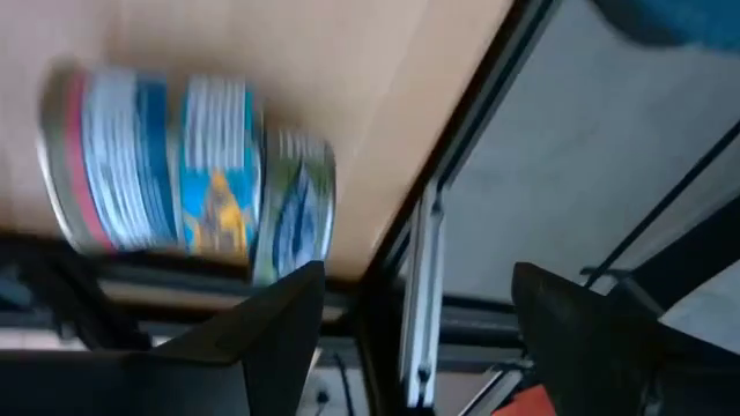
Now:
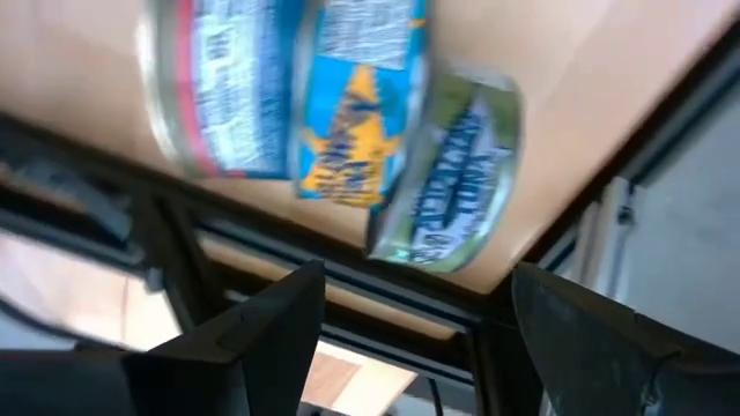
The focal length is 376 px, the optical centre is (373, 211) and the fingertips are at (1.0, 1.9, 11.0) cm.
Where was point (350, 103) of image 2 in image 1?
[212, 195]
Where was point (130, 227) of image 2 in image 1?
[29, 293]
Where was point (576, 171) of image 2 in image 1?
[401, 182]
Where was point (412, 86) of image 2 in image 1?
[252, 177]
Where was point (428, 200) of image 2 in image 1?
[280, 241]
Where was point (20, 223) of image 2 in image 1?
out of view
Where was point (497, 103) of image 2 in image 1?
[316, 169]
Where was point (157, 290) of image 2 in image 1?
[71, 340]
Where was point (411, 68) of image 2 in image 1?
[251, 165]
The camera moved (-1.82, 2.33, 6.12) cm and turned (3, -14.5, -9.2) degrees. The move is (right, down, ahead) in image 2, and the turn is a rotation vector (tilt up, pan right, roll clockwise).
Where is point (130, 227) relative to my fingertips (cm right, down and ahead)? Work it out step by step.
Match in image 1: (29, 293)
Lens distortion: small
With the camera's turn undone = (29, 293) rotated by (-3, 14.5, 9.2) degrees = (163, 258)
Shift in x = 163 - 130 = 33 px
Pixels from centre = 163 - 373 = -210 px
Depth = (focal length · move right - pixels from centre · move ahead) / shift = (376 · (-1.82) - (-210) · 6.12) / 33 = (-684.32 - (-1285.2)) / 33 = 600.88 / 33 = 18.2 cm
Right of the camera ≈ -12.0 cm
Down from the camera ≈ 0.8 cm
From the fingertips = (right, down, depth) - fingertips = (-12.0, 0.8, 18.2) - (1.0, 1.9, 11.0) = (-13.0, -1.1, 7.2) cm
Between the fingers? no
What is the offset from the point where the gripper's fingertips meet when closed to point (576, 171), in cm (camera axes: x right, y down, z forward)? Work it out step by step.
Match in image 1: (401, 182)
Lens distortion: small
With the camera's turn undone = (401, 182) rotated by (-3, 14.5, 9.2) degrees = (503, 214)
Shift in x = 503 - 576 = -73 px
Pixels from centre = 503 - 373 = 130 px
Depth = (focal length · move right - pixels from centre · move ahead) / shift = (376 · (-1.82) - 130 · 6.12) / (-73) = (-684.32 - 795.6) / (-73) = -1479.92 / (-73) = 20.3 cm
Right of the camera = (x - centre x) · depth / focal length = (576 - 373) · 20.3 / 376 = 11.0 cm
Down from the camera = (y - centre y) · depth / focal length = (171 - 211) · 20.3 / 376 = -2.2 cm
From the fingertips = (right, down, depth) - fingertips = (11.0, -2.2, 20.3) - (1.0, 1.9, 11.0) = (10.0, -4.1, 9.3) cm
Between the fingers? no
